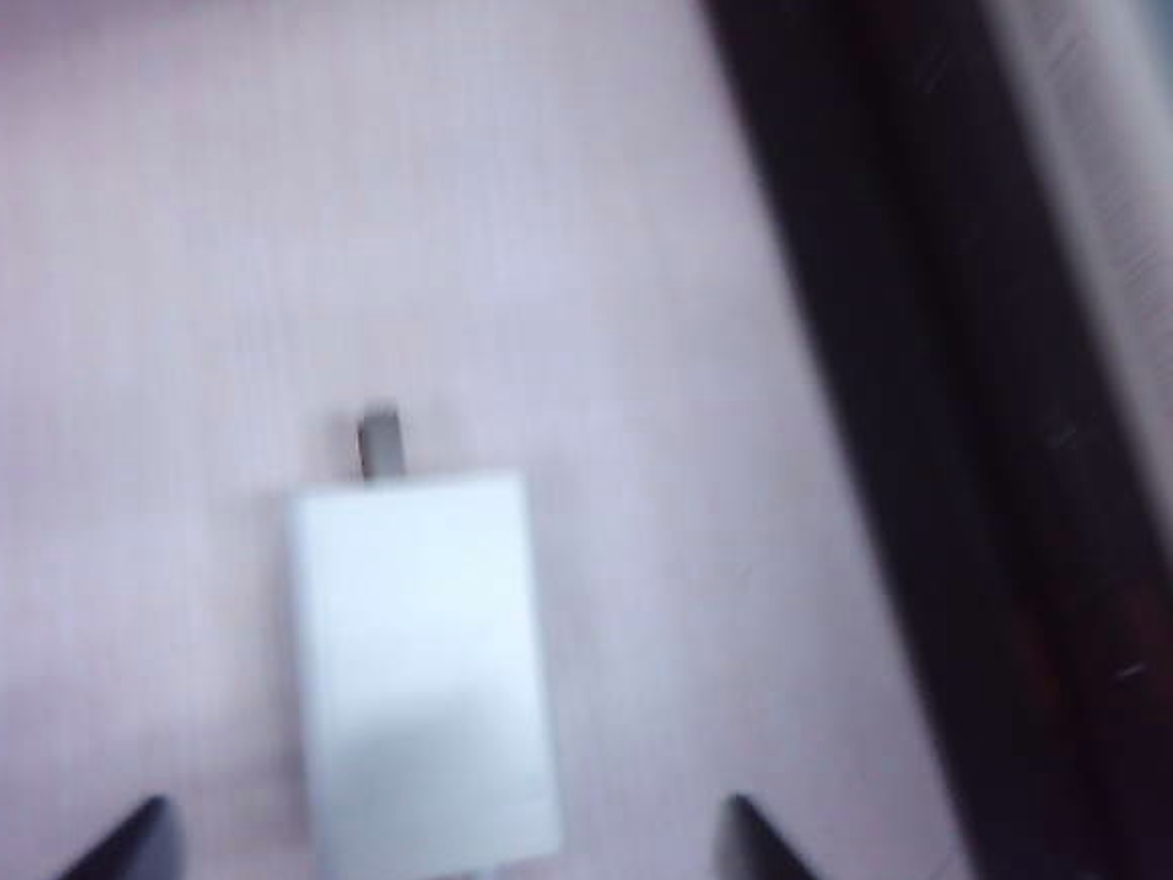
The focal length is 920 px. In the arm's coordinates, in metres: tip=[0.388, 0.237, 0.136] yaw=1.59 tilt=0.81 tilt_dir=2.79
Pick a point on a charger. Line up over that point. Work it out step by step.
Charger: at (421, 672)
Going straight down, the gripper lands at: (354, 736)
Gap right in the image ≈ 0.010 m
Gap up in the image ≈ 0.011 m
Image right, in the arm's axes = (cos(yaw), sin(yaw)) = (cos(1.59), sin(1.59)) = (-0.019, 1.000)
Image up, in the arm's axes = (-sin(yaw), cos(yaw)) = (-1.000, -0.019)
Move = gap right × image right + gap up × image up = 0.010 × (-0.019, 1.000) + 0.011 × (-1.000, -0.019) = (-0.011, 0.010) m
Goal = tip + move = (0.388, 0.237) + (-0.011, 0.010) = (0.377, 0.247) m
Length of the move = √((-0.011)² + 0.010²) = 0.015 m
Already lined up (within 0.02 m)? 0.015 < 0.02, so yes
